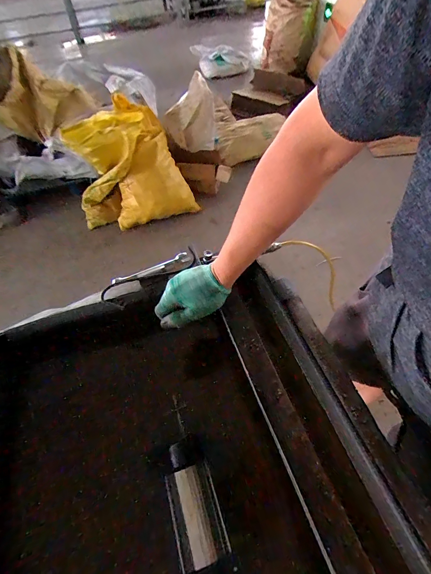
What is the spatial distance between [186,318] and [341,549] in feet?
1.17

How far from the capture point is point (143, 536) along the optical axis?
0.55 metres

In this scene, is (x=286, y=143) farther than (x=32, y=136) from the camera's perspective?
No

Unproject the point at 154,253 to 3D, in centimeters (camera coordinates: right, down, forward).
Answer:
(-39.9, -21.6, 193.7)

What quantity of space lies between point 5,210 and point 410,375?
2.11m

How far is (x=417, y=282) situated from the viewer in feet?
1.12

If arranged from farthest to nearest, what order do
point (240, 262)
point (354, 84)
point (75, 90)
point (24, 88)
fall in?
1. point (75, 90)
2. point (24, 88)
3. point (240, 262)
4. point (354, 84)

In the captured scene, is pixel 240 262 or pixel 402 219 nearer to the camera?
pixel 402 219

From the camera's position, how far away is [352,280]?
163.3cm

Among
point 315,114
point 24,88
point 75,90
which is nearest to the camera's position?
point 315,114

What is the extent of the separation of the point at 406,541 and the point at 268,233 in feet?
1.38

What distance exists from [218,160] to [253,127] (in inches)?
15.01

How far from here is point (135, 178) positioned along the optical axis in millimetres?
1634

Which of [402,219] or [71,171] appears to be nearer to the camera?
[402,219]

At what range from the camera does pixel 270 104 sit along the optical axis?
217.6cm

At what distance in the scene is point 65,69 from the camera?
76.17 inches

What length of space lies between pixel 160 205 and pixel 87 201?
1.387ft

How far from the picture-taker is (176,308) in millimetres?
487

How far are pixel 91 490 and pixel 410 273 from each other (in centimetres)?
64.5

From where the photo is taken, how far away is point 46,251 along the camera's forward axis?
1870 mm

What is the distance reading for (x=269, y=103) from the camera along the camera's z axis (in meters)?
2.20

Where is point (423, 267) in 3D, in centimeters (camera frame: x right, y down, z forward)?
(22.6, -2.1, 32.3)

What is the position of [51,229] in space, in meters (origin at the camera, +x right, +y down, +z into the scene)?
(-1.027, -0.363, 1.859)
